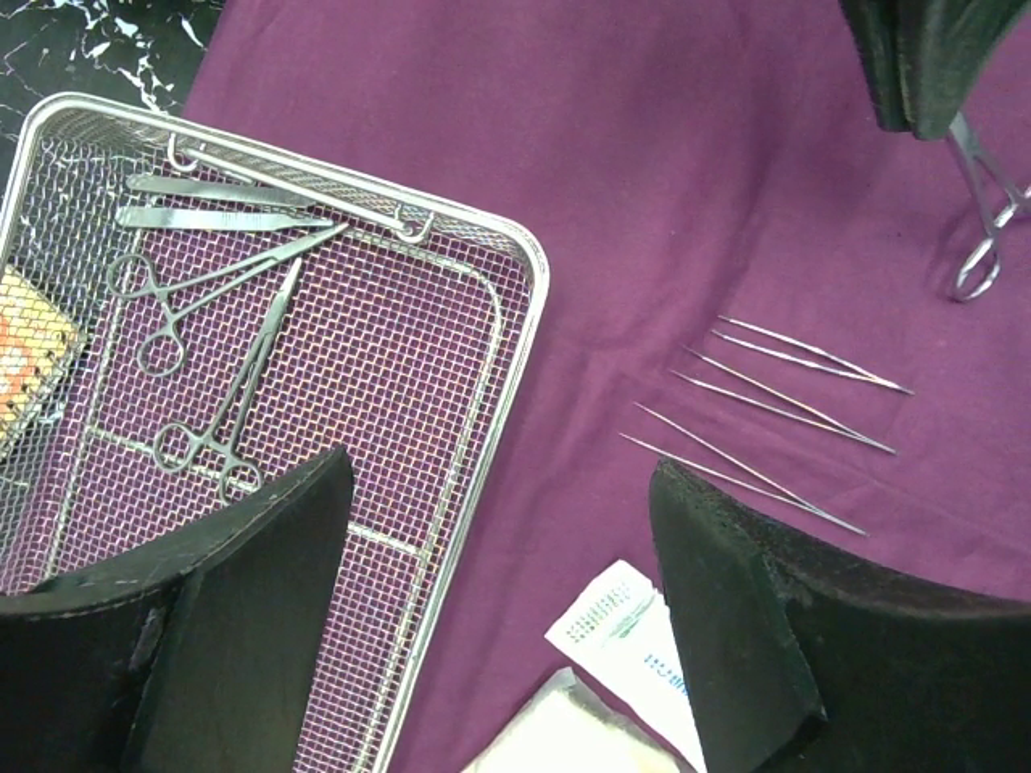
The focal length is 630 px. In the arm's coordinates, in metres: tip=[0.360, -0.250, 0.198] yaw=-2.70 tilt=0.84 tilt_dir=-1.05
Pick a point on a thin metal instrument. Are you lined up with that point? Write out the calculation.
Thin metal instrument: at (131, 216)
Where the gripper would land, going straight down: (532, 415)
Error right in the image ≈ -0.222 m
Error up in the image ≈ 0.107 m
Image right, in the arm's axes = (cos(yaw), sin(yaw)) = (cos(-2.70), sin(-2.70)) = (-0.904, -0.427)
Image up, in the arm's axes = (-sin(yaw), cos(yaw)) = (0.427, -0.904)
Move = error right × image right + error up × image up = -0.222 × (-0.904, -0.427) + 0.107 × (0.427, -0.904) = (0.246, -0.002) m
Goal = tip + move = (0.360, -0.250) + (0.246, -0.002) = (0.606, -0.252) m
Length of the move = √(0.246² + (-0.002)²) = 0.246 m
Lined up (within 0.02 m)? 0.246 ≥ 0.02, so no
